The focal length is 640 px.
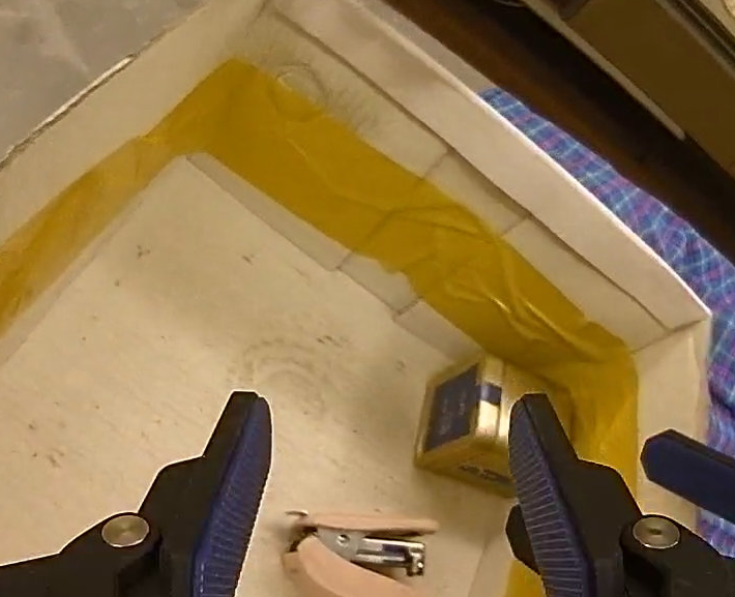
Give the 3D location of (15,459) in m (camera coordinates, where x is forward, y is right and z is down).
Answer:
(0.196, -0.123, 0.059)

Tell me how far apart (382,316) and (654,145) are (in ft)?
5.208

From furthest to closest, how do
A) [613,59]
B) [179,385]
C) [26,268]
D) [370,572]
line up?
1. [613,59]
2. [179,385]
3. [370,572]
4. [26,268]

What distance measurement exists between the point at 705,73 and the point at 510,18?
0.515m

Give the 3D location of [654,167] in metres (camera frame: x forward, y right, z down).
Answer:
(1.564, 0.769, -0.342)

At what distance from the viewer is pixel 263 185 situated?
277mm

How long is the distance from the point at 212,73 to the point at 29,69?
0.380 ft

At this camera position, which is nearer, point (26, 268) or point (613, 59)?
point (26, 268)

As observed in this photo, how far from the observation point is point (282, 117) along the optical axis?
0.806ft

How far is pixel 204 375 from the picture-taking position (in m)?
0.248

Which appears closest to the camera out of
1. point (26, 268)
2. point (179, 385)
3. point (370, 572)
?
point (26, 268)

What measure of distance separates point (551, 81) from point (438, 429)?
1.424 meters

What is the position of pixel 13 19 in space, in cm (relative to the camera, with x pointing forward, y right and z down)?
(26.9, -18.3, -13.9)

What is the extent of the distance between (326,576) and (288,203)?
15.7 centimetres

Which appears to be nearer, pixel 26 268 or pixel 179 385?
pixel 26 268

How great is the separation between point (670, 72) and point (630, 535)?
4.864 feet

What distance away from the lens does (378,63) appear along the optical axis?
0.697ft

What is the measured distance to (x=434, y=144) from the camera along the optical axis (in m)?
0.229

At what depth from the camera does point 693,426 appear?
21.3 centimetres

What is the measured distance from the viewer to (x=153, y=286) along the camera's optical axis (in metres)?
0.253

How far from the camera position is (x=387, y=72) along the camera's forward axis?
0.214 m

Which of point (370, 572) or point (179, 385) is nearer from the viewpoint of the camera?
point (370, 572)

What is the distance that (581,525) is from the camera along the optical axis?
84mm
